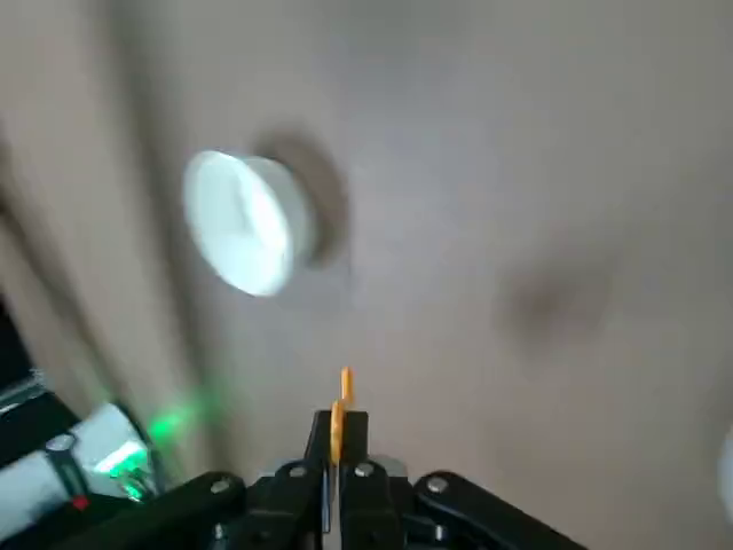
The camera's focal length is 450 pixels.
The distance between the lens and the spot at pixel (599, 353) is 25.9 cm.
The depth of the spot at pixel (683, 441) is 24.7 cm.
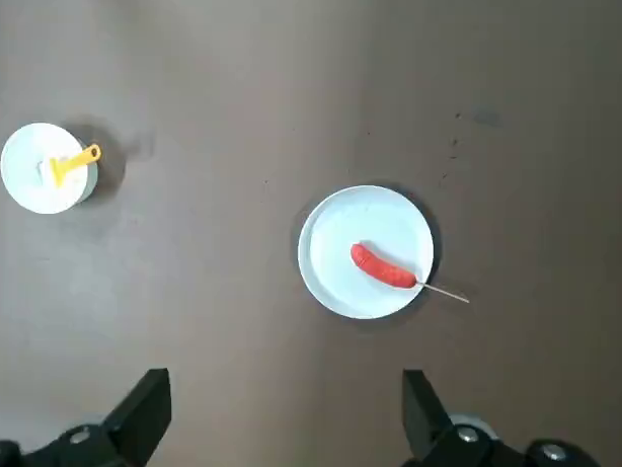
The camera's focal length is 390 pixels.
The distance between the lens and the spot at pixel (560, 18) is 50.9 cm.
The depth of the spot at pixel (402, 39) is 51.9 cm.
